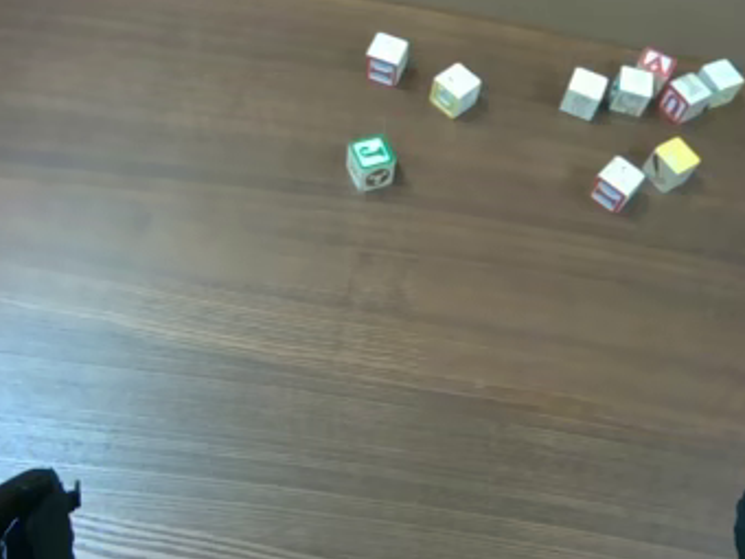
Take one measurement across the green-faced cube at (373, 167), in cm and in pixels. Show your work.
True span ≈ 4.2 cm
Opposite edges: (363, 138), (380, 188)
Span in the image = √((380 − 363)² + (188 − 138)²) = 53 px
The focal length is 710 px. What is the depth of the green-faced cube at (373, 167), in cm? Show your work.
Depth = focal length × true span / span in the image = 710 × 4.2 / 53 = 56.3 cm
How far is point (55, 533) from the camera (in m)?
0.093
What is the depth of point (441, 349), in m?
0.519
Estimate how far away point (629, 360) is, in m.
0.533
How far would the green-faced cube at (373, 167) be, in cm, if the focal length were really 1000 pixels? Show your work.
Depth = focal length × true span / span in the image = 1000 × 4.2 / 53 = 79.2 cm
